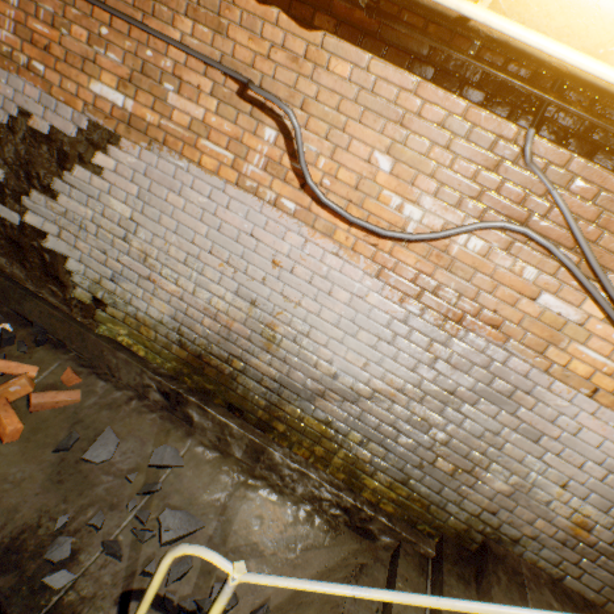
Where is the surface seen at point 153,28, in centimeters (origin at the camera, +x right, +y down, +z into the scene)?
(-102, -187, 278)

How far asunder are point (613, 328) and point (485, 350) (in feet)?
2.44

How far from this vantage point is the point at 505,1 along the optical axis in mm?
1338

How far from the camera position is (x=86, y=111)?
316 centimetres

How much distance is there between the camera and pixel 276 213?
291cm

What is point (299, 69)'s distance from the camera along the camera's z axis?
2.51 meters

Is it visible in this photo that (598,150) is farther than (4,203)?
No

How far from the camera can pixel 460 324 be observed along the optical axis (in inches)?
107

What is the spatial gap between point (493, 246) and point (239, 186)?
174 centimetres

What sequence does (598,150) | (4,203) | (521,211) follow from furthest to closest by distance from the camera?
(4,203) → (521,211) → (598,150)

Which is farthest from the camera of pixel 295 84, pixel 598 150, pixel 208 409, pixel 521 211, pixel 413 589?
pixel 208 409

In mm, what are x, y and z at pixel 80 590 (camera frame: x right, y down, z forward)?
(-1273, 1604, 2634)

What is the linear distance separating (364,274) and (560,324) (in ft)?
4.15

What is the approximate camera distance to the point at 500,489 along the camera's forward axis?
9.69 feet

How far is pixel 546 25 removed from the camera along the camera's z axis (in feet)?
4.35

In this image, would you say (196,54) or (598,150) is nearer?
(598,150)

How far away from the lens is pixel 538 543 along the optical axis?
2.97m

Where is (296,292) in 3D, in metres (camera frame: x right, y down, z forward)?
(-0.07, -0.11, 3.04)

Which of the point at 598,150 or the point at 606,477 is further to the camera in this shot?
the point at 606,477

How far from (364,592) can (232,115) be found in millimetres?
2742

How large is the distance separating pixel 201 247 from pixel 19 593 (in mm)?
2230

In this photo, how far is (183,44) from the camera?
2718mm

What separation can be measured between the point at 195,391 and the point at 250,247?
4.29 ft
